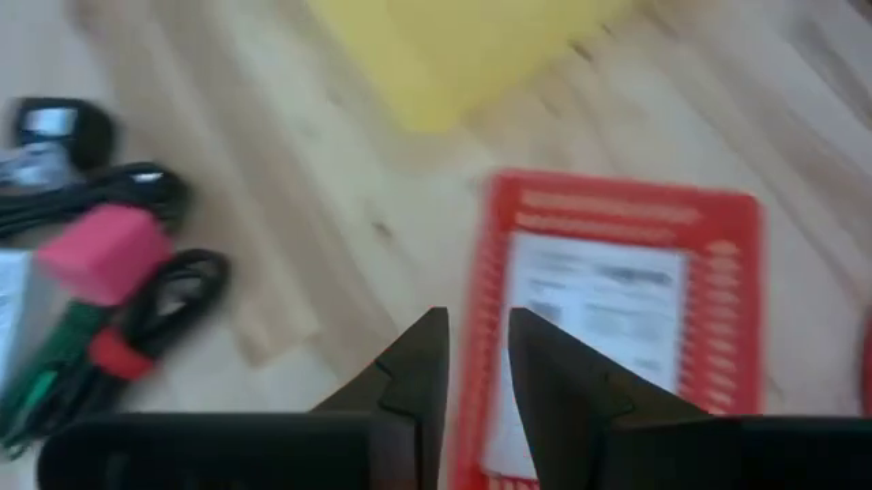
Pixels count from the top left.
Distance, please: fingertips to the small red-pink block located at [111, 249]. about 19.3 cm
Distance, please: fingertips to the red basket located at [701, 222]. about 14.0 cm
